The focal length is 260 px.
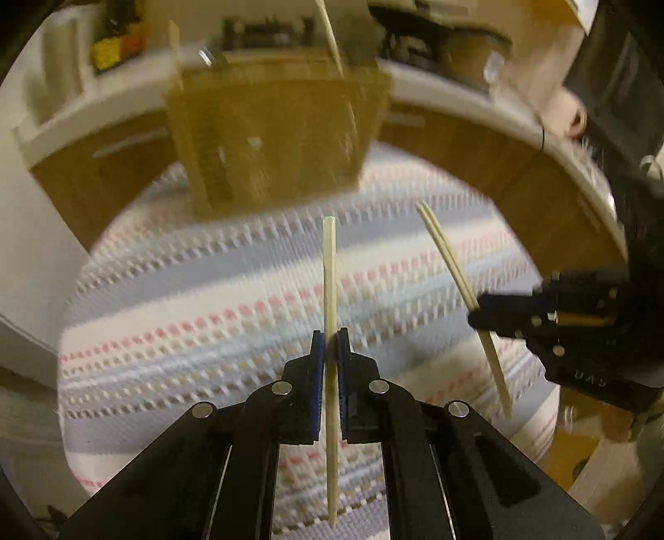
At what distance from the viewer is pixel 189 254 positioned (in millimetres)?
196

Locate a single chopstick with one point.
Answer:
(330,283)

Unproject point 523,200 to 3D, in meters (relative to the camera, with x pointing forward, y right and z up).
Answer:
(0.722, 0.712, 0.276)

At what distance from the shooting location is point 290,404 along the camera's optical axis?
0.075 meters

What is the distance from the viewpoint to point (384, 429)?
0.065 m

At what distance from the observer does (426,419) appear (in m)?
0.067

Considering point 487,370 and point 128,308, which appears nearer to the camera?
point 128,308

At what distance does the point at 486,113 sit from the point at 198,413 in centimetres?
60.1

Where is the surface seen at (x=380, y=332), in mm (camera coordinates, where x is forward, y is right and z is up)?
(193, 38, -45)

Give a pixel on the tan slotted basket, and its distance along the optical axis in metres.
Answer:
(269, 141), 0.150 metres

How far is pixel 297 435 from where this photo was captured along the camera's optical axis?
64 mm

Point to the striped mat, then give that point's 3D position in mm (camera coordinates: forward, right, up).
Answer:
(199,299), at (180, -104, -19)

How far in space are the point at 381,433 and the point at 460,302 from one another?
0.624 feet

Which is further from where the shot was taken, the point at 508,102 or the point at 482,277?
the point at 508,102

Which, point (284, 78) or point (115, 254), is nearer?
point (284, 78)

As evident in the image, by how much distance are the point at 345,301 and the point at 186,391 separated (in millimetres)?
140

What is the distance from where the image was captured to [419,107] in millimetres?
348

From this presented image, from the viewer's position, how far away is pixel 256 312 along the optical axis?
0.603 feet

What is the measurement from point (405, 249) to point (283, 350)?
0.480 ft

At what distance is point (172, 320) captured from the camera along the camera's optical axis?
167mm
